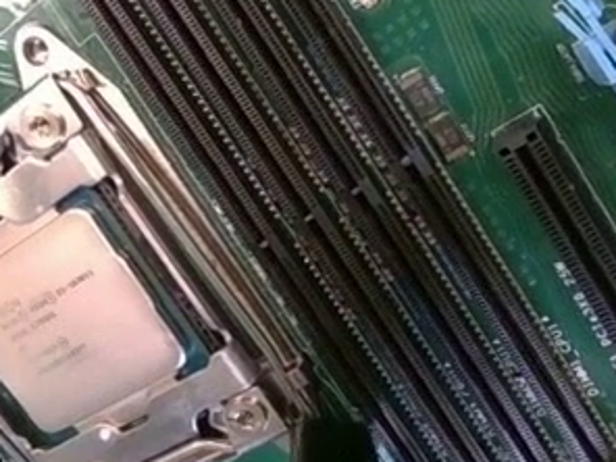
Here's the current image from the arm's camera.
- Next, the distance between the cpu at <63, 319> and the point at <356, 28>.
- 8.2 cm
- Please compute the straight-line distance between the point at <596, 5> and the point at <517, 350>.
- 6.3 cm
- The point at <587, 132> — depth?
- 13.8 cm
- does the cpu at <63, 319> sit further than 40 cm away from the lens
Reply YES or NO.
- NO
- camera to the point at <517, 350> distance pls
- 15.1 cm
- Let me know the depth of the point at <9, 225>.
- 16.1 cm
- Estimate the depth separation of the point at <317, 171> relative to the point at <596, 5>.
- 3.1 cm
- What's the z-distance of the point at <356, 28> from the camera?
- 14.0 cm
